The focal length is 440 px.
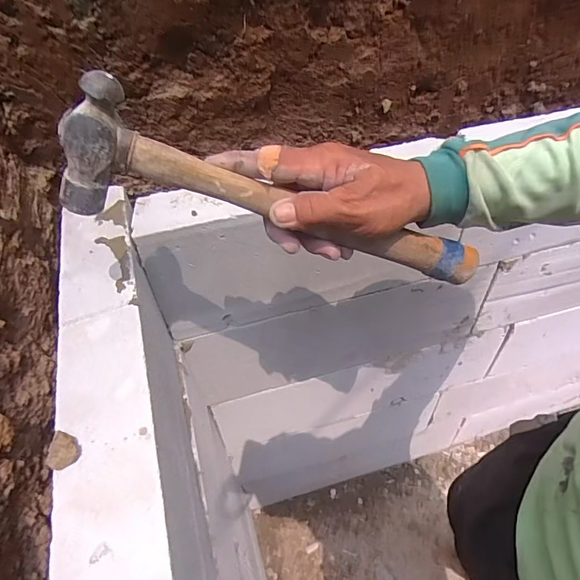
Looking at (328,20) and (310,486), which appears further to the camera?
(310,486)

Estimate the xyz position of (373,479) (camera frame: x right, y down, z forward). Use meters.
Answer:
(0.231, 0.525, 1.219)

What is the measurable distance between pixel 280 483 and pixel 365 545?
27.0 centimetres

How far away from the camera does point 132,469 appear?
313 mm

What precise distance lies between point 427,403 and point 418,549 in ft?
1.389

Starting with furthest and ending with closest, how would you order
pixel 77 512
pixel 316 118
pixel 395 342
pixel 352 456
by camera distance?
pixel 352 456, pixel 395 342, pixel 316 118, pixel 77 512

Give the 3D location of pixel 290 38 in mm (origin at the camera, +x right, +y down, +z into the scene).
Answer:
(0, -287, 502)

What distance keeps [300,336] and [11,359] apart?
0.409 m

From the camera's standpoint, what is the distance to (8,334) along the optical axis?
39.1cm

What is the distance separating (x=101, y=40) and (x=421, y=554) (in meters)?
1.255

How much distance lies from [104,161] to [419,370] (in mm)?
733

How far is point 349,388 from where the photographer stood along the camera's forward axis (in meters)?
0.850

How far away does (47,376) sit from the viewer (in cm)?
41.3

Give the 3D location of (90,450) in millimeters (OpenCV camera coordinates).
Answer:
(-146, 118, 322)

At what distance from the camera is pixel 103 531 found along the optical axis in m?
0.286

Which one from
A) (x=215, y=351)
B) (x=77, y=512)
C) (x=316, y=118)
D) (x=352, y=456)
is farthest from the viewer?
(x=352, y=456)

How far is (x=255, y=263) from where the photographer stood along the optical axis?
1.824ft

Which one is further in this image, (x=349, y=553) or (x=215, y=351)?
(x=349, y=553)

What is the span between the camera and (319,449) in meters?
1.023

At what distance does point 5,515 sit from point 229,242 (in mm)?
327

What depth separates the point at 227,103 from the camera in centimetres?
53.7

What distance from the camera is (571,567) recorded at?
0.308 meters

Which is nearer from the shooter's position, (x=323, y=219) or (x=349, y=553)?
(x=323, y=219)
